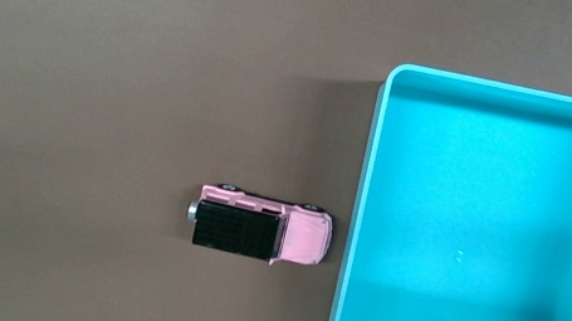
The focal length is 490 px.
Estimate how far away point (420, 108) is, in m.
0.393
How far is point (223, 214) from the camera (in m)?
0.390
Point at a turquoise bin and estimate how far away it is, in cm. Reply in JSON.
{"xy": [517, 210], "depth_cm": 41.4}
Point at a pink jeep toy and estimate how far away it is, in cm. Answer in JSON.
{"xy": [236, 220], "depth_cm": 39.1}
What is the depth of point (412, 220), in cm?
41.4
